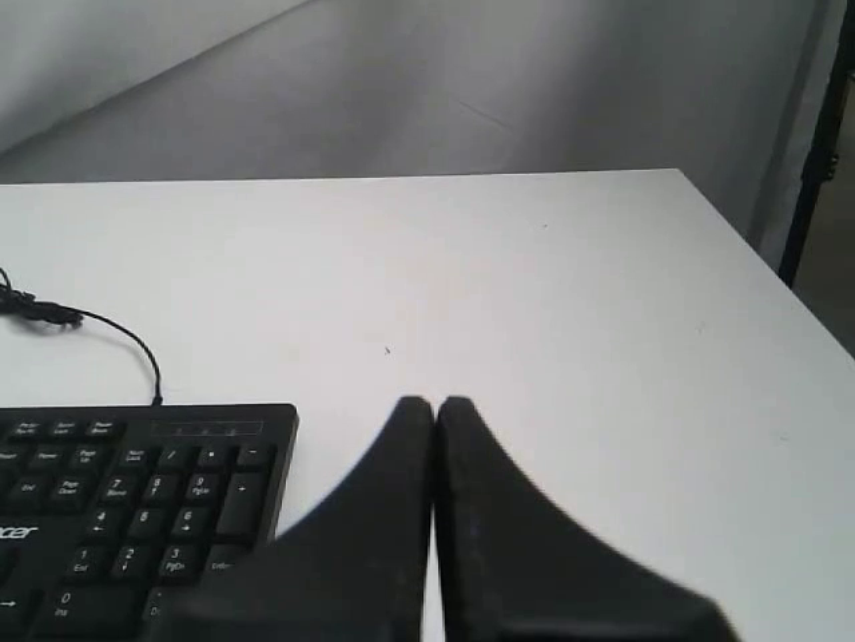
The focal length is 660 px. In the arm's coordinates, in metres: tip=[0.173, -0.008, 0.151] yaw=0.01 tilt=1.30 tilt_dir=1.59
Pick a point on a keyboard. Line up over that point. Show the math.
Keyboard: pixel (135, 502)
Going straight down, the gripper lands: below the image
Error right in the image ≈ -0.134 m
Error up in the image ≈ 0.113 m
Image right, in the arm's axes = (cos(yaw), sin(yaw)) = (cos(0.01), sin(0.01)) = (1.000, 0.010)
Image up, in the arm's axes = (-sin(yaw), cos(yaw)) = (-0.010, 1.000)
Move = error right · image right + error up · image up = -0.134 · (1.000, 0.010) + 0.113 · (-0.010, 1.000) = (-0.135, 0.112) m
Target = tip + move = (0.173, -0.008) + (-0.135, 0.112) = (0.038, 0.104) m
Length of the move = √((-0.135)² + 0.112²) = 0.175 m
Lined up to begin with (within 0.02 m)? 0.175 ≥ 0.02, so no
